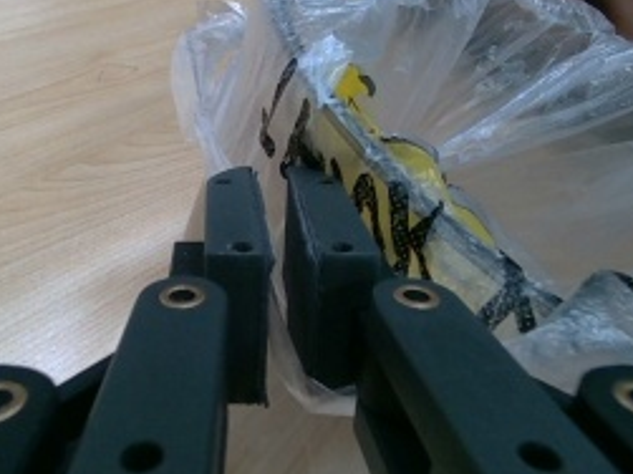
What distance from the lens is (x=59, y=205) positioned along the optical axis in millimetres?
245

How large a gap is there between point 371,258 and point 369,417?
0.024m

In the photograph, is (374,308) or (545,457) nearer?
(545,457)

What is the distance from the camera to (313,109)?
0.116 meters

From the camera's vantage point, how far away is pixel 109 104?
1.000ft

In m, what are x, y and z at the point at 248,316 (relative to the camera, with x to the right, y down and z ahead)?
(-0.011, 0.012, 0.085)

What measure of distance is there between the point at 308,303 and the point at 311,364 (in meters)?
0.010

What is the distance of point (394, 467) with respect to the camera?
76 mm

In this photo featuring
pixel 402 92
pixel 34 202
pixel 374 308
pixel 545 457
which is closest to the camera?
pixel 545 457

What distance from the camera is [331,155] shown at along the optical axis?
4.54 inches

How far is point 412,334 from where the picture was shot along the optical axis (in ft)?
0.239

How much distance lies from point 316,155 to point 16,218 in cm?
17.5

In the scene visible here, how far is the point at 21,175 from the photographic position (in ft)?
0.806

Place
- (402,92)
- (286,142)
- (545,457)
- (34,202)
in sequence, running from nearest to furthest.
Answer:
(545,457) < (286,142) < (402,92) < (34,202)

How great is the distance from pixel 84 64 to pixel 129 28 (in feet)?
0.199

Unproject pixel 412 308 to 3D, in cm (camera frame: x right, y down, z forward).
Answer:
(1.3, 1.0, 7.9)

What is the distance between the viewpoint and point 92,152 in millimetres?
276

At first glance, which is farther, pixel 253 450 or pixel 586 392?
pixel 253 450

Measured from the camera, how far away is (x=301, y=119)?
0.121 m

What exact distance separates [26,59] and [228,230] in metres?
0.278

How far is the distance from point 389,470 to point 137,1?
400mm

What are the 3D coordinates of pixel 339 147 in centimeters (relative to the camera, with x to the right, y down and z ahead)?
(0.4, -1.8, 11.3)
